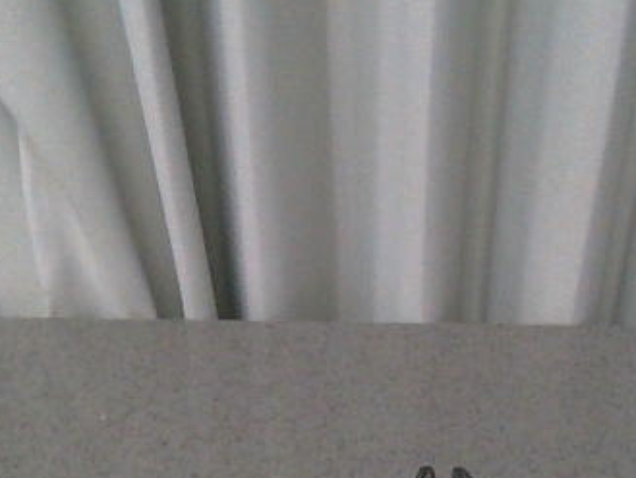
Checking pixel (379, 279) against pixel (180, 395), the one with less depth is pixel (180, 395).
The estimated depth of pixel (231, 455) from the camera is 521 mm.
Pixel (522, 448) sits 517 mm from the camera.
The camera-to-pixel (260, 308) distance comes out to 699 mm.
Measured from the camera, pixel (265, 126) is 621 mm away.
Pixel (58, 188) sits 643 mm from the camera.
